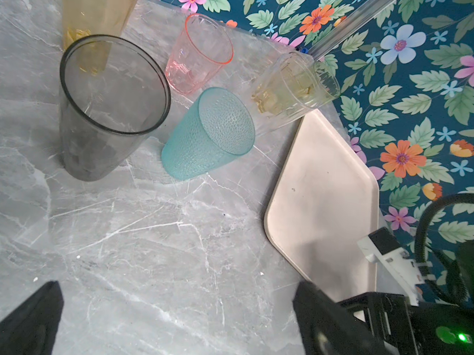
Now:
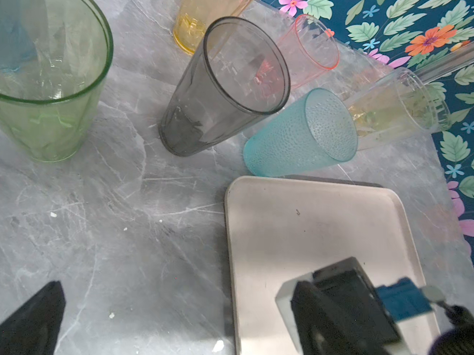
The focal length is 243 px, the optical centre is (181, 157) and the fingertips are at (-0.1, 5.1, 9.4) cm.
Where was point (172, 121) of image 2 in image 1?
[70, 148]
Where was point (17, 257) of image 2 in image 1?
out of view
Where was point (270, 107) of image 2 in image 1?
[152, 123]
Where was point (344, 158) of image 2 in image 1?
[245, 150]
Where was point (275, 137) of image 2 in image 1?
[181, 141]
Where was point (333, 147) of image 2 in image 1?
[232, 142]
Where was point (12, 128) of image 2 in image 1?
out of view
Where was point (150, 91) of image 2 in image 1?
[45, 117]
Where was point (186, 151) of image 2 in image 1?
[92, 176]
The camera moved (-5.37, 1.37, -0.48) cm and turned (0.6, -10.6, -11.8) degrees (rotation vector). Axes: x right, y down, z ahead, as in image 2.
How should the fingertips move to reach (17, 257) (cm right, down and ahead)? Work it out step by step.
Same point in image 1: out of view, so can't triangulate
Depth by eye ~ 21.3 cm
Right of the camera ~ -14.3 cm
Down from the camera ~ 8.2 cm
Offset = (right, down, depth) - fingertips = (-14.3, 8.2, 21.3) - (-0.1, 5.1, 9.4) = (-14.2, 3.1, 11.9) cm
Between the fingers? no
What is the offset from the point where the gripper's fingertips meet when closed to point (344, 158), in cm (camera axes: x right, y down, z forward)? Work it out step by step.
Same point in image 1: (245, 150)
Lens distortion: small
Corrected for the turn = (245, 150) rotated by (-0.6, 10.6, 11.8) degrees = (296, 171)
Shift in x = 296 - 344 = -48 px
Pixels from centre = 296 - 181 = 115 px
Depth = (focal length * move right - pixels from centre * move ahead) / shift = (243 * (-5.37) - 115 * (-0.48)) / (-48) = (-1304.91 - (-55.2)) / (-48) = -1249.71 / (-48) = 26.0 cm
Right of the camera ~ 17.6 cm
Down from the camera ~ 0.1 cm
Offset = (right, down, depth) - fingertips = (17.6, 0.1, 26.0) - (-0.1, 5.1, 9.4) = (17.7, -5.0, 16.6) cm
Between the fingers? no
